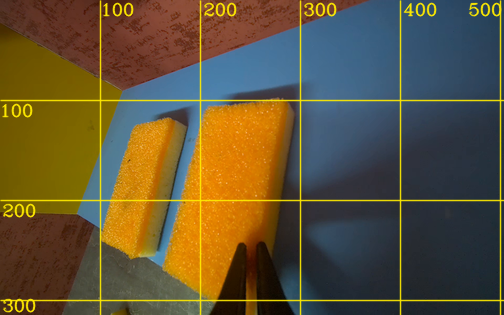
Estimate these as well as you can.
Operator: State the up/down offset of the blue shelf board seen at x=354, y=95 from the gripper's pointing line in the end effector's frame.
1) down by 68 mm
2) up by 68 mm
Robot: 2) up by 68 mm
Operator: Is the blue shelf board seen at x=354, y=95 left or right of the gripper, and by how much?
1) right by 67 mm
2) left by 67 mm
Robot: 1) right by 67 mm
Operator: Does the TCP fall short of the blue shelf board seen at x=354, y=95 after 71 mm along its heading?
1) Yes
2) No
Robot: 2) No
